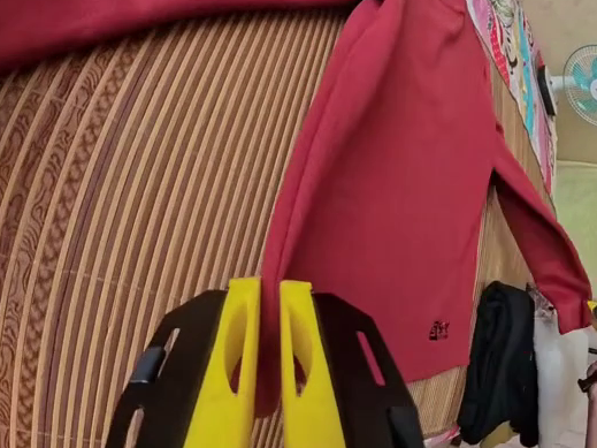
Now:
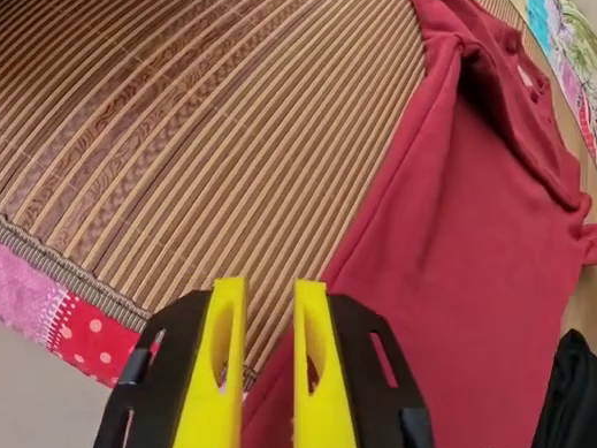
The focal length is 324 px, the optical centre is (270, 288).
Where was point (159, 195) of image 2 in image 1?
[61, 398]
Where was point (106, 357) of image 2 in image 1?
out of view
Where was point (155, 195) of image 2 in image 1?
[58, 399]
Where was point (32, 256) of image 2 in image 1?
out of view
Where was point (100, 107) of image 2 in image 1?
out of view
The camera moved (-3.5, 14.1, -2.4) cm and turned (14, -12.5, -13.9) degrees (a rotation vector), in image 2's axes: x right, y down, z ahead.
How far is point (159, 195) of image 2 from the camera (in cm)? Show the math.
In image 1: (61, 398)
Lens distortion: too large to triangulate
Estimated depth ≈ 20.0 cm
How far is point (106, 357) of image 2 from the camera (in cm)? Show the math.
In image 1: out of view, so can't triangulate
Estimated depth ≈ 19.8 cm
